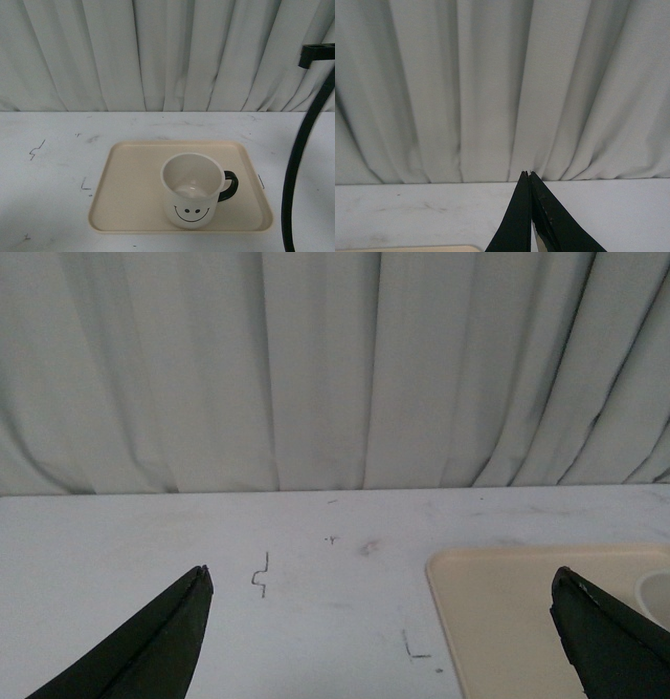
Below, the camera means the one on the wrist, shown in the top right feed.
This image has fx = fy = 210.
The distance from the camera to the spot at column 446, row 175 is 17 inches.
The spot at column 358, row 97 and the spot at column 624, row 84 sit about 16 inches from each other.
distance from the spot at column 654, row 229 to the spot at column 446, row 175 is roughly 16 inches
The real-world distance between the spot at column 658, row 228 and the spot at column 526, row 71 is approximately 15 inches.
